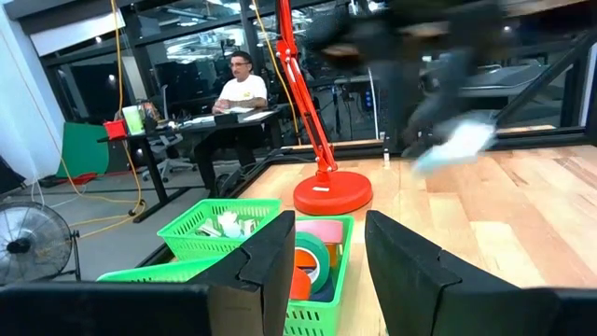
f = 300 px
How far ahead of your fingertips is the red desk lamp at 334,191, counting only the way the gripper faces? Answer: about 40.2 cm
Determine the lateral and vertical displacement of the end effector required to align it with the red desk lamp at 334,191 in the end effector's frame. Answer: right: 4.8 cm; down: 16.6 cm
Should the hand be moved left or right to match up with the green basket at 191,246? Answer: left
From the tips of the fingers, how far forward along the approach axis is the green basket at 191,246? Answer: about 26.1 cm
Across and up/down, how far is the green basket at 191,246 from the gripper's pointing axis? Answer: left: 16.4 cm; down: 18.7 cm
